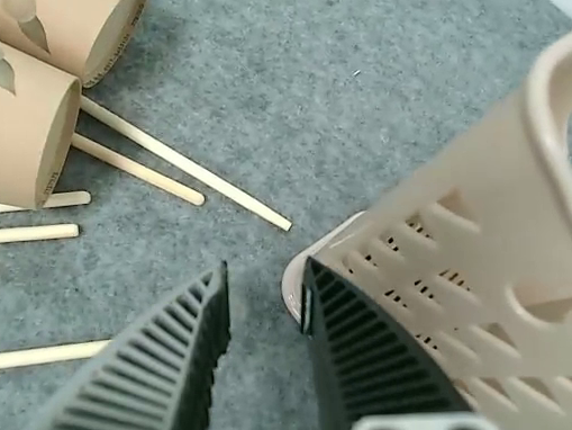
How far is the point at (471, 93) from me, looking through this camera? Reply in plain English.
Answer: It's about 25.5 centimetres away.
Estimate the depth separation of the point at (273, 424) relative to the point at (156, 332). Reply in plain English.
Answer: The gap is 9.3 centimetres.
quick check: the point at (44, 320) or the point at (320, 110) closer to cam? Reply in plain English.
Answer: The point at (44, 320), I think.
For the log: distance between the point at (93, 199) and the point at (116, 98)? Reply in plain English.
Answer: approx 4.4 centimetres
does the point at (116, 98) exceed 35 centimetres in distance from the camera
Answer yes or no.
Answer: No
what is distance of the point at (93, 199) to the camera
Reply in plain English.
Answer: About 19.0 centimetres from the camera.
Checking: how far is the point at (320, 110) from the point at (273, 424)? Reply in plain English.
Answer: Roughly 13.3 centimetres in a straight line.
